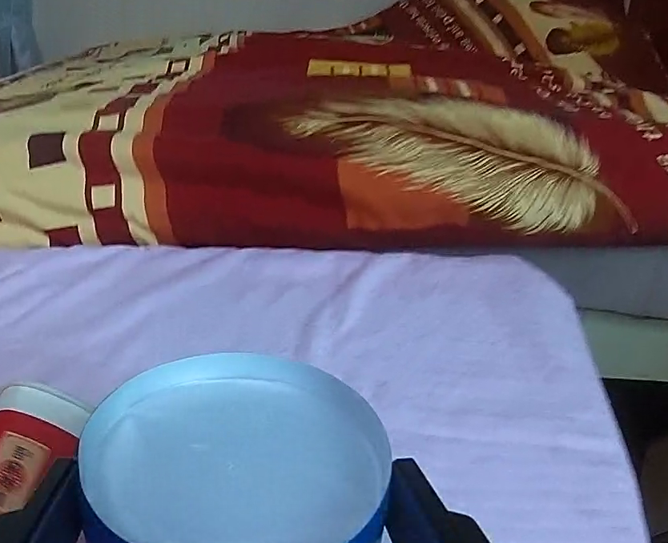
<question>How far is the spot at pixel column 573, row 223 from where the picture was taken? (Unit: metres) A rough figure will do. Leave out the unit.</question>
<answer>0.42</answer>
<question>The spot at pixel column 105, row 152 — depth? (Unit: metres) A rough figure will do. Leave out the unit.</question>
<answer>0.43</answer>
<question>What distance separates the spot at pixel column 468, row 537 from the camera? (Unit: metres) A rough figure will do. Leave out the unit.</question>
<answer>0.08</answer>
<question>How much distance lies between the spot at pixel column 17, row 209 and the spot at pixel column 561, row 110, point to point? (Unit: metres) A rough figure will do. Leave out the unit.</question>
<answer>0.59</answer>
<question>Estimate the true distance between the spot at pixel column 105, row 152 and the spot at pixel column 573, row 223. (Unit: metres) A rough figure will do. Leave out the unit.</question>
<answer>0.44</answer>
